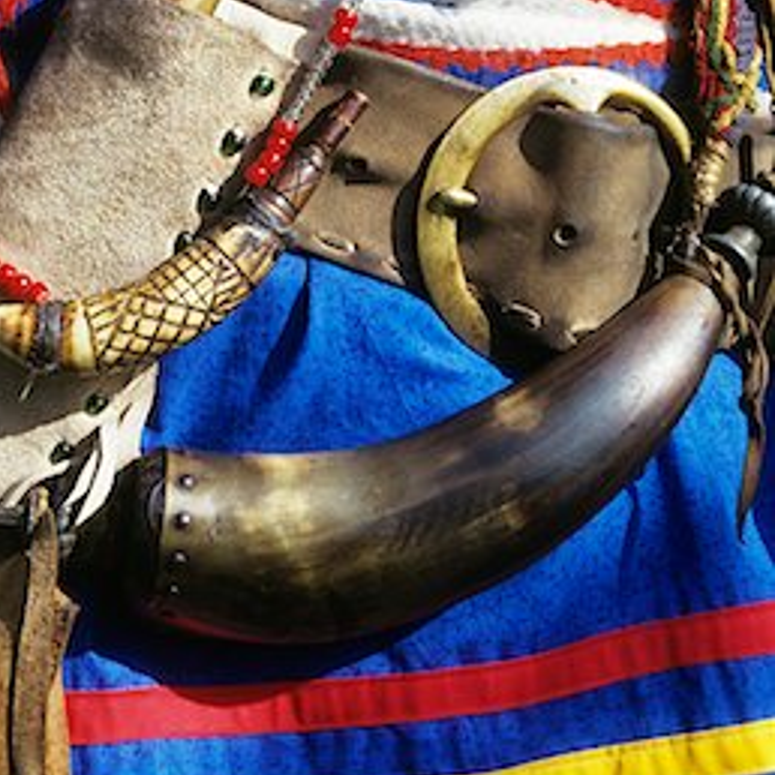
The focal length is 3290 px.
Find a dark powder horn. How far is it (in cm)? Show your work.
Position in the image: (404, 497)
Opposite edges: (91, 581), (716, 346)
Size in the image = sqrt((716 - 91)^2 + (581 - 346)^2) = 668 px
True size: about 24.0 cm
Distance = focal length * true size / size in the image = 3290 * 24.0 / 668 = 118.2 cm
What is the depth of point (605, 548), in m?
1.23
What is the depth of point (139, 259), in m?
1.20
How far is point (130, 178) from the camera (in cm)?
120.2
